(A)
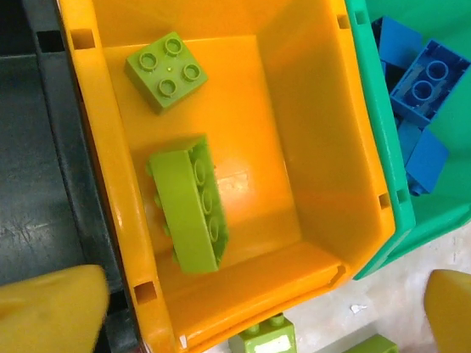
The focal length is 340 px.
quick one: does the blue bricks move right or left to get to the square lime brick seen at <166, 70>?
Left.

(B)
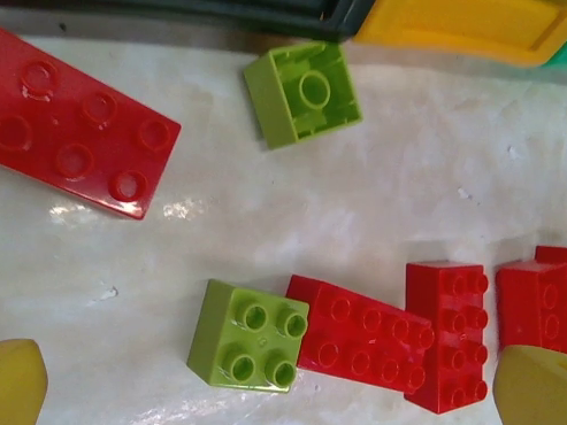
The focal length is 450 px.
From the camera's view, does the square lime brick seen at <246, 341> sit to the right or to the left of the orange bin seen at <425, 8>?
Left.

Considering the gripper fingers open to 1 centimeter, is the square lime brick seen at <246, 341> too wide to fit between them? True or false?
True.

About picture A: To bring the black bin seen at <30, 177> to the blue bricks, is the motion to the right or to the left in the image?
Right.

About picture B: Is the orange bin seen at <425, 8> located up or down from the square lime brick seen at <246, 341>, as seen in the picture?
Up.

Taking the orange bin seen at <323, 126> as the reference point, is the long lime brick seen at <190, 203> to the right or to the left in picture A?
Left.

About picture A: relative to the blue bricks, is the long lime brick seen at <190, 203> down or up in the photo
Down.

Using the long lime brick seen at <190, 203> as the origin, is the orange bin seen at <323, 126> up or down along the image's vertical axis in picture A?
Up.

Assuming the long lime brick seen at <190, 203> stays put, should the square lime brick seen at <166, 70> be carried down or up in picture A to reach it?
Down.

